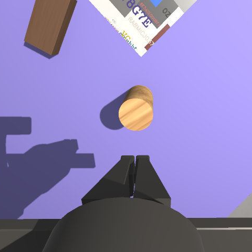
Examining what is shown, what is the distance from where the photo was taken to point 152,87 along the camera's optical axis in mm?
352

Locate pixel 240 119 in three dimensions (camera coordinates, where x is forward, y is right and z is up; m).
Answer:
(0.353, 0.210, 0.012)

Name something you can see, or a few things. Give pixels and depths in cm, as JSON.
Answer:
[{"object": "cylinder", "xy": [137, 109], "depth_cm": 27.9}, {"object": "block", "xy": [49, 24], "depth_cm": 31.2}]

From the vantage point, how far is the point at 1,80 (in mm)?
382

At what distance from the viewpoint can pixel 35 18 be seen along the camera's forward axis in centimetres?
31.1

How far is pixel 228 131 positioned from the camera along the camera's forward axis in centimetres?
36.5

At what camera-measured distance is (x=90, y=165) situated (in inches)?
16.92

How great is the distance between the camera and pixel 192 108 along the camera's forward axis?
14.04 inches

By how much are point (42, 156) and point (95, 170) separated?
0.358 ft

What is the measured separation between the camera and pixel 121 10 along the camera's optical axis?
313 millimetres

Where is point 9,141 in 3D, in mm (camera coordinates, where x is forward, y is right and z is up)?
(430, -223, -30)

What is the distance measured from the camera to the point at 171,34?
31.6 cm
